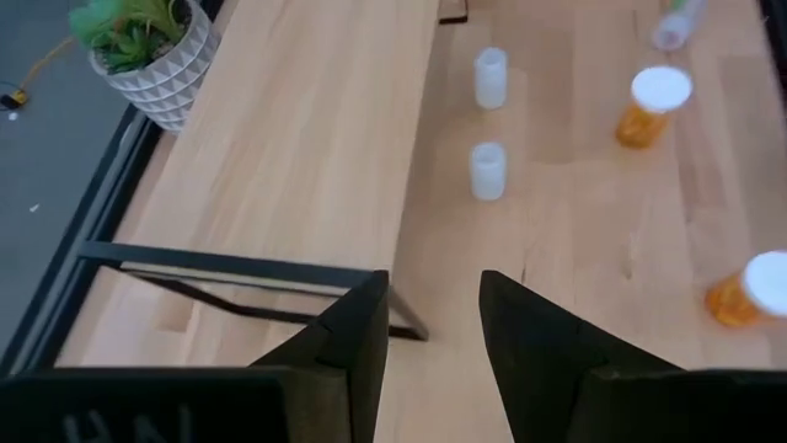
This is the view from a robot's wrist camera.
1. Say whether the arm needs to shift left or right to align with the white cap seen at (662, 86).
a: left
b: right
b
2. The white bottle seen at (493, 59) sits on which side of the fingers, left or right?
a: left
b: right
b
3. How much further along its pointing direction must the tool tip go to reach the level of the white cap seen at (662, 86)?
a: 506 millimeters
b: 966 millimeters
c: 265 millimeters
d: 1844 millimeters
c
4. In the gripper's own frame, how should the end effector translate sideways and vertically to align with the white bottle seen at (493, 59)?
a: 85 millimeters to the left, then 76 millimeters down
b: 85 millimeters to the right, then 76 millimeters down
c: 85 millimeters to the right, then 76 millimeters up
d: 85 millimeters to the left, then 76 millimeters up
c
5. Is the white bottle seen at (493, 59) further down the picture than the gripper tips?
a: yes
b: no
b
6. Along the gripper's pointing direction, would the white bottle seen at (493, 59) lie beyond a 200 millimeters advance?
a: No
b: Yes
b
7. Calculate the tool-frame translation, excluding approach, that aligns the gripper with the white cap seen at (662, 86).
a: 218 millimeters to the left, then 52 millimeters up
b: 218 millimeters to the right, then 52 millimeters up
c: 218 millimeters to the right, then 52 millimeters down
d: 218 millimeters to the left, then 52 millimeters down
b
